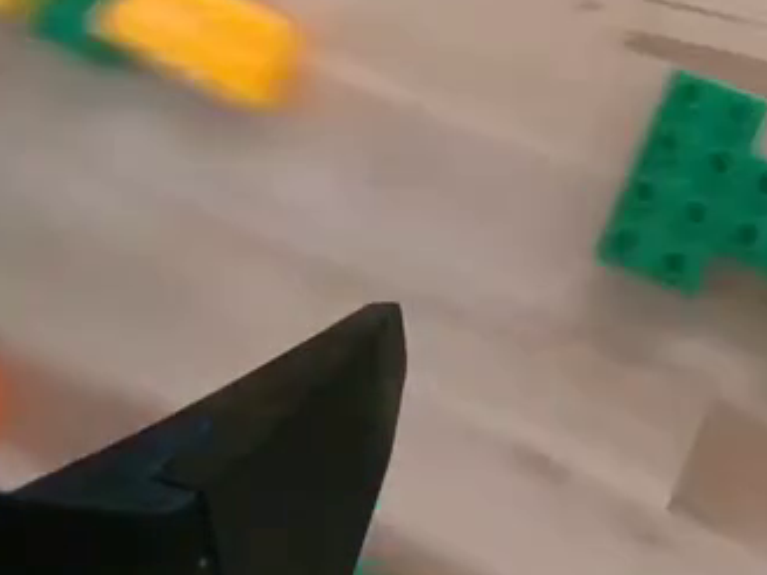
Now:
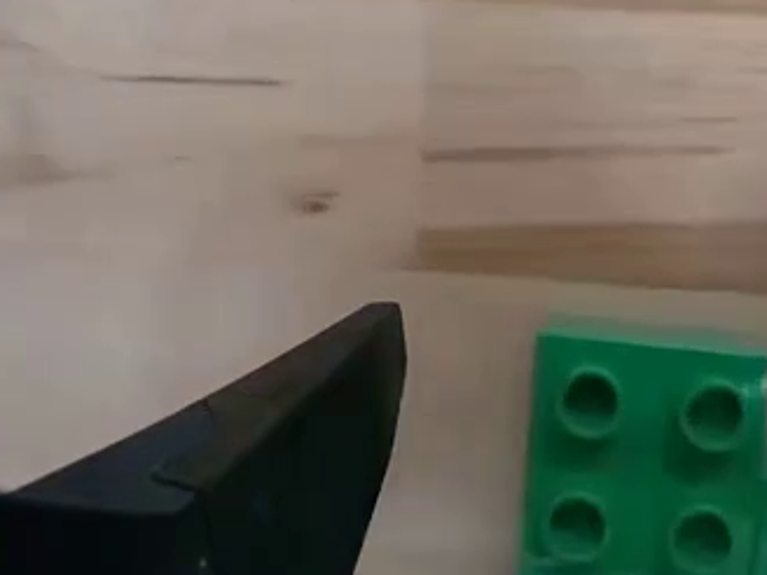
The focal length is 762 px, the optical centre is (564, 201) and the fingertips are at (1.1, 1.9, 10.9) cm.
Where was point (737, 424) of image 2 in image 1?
[745, 119]
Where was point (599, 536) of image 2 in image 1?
[676, 147]
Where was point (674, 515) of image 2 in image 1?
[708, 149]
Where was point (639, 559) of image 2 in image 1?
[690, 163]
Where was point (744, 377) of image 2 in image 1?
[755, 104]
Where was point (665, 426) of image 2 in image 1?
[718, 111]
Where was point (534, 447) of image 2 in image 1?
[660, 107]
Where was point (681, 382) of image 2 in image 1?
[729, 97]
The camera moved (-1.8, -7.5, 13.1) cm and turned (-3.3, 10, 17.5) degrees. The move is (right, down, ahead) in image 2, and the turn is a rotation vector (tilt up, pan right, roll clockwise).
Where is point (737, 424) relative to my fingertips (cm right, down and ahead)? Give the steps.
In image 1: (745, 119)
Lens distortion: small
Without the rotation = (745, 119) rotated by (3.3, -10, -17.5) degrees = (573, 47)
Shift in y = 47 - 424 = -377 px
Pixels from centre = 47 - 201 = -154 px
Depth = (focal length * move down - pixels from centre * move ahead) / shift = (762 * (-7.5) - (-154) * 13.1) / (-377) = (-5715 - (-2017.4)) / (-377) = -3697.6 / (-377) = 9.8 cm
Right of the camera = (x - centre x) * depth / focal length = (737 - 564) * 9.8 / 762 = 2.2 cm
Down from the camera = (y - centre y) * depth / focal length = (424 - 201) * 9.8 / 762 = 2.9 cm
From the fingertips = (right, down, depth) - fingertips = (2.2, 2.9, 9.8) - (1.1, 1.9, 10.9) = (1.1, 1.0, -1.1) cm
Between the fingers? yes
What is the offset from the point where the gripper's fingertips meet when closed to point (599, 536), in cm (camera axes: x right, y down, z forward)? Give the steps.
In image 1: (676, 147)
Lens distortion: small
Without the rotation = (676, 147) rotated by (3.3, -10, -17.5) degrees = (516, 93)
Shift in y = 93 - 536 = -443 px
Pixels from centre = 93 - 201 = -108 px
Depth = (focal length * move down - pixels from centre * move ahead) / shift = (762 * (-7.5) - (-108) * 13.1) / (-443) = (-5715 - (-1414.8)) / (-443) = -4300.2 / (-443) = 9.7 cm
Right of the camera = (x - centre x) * depth / focal length = (599 - 564) * 9.7 / 762 = 0.4 cm
Down from the camera = (y - centre y) * depth / focal length = (536 - 201) * 9.7 / 762 = 4.3 cm
From the fingertips = (right, down, depth) - fingertips = (0.4, 4.3, 9.7) - (1.1, 1.9, 10.9) = (-0.7, 2.4, -1.2) cm
Between the fingers? no
